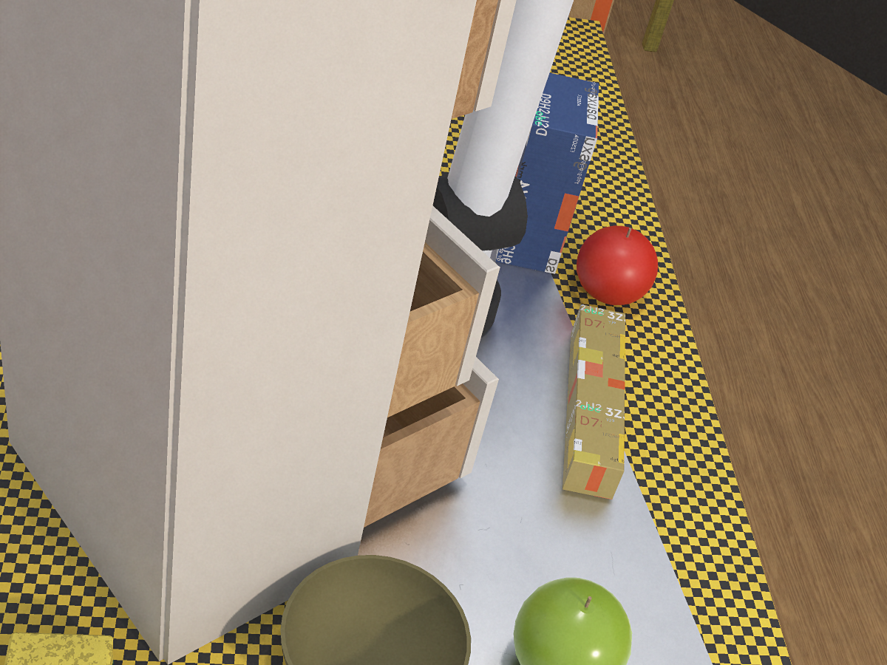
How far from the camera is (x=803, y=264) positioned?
107.70 inches

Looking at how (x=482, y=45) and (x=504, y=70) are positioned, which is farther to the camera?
(x=504, y=70)

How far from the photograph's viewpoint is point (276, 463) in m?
0.79

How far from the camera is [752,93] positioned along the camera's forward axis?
323.7 cm

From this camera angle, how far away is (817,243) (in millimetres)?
2802

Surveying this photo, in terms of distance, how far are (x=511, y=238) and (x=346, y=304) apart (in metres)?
0.39

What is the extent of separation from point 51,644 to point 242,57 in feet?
1.51

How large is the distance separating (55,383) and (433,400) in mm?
298

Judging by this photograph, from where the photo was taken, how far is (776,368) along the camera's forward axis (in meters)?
2.47

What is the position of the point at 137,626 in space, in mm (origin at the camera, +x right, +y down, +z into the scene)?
(-216, 207, 881)

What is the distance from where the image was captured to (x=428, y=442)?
949 mm

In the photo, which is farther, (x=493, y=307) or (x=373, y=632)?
(x=493, y=307)

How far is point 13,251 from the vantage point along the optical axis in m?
0.81

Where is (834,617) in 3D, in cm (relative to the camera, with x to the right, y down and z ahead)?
(63.9, 46.5, 204.4)

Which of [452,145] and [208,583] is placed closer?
[208,583]

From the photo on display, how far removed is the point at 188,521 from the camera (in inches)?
30.28

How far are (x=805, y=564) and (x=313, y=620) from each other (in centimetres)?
142.0
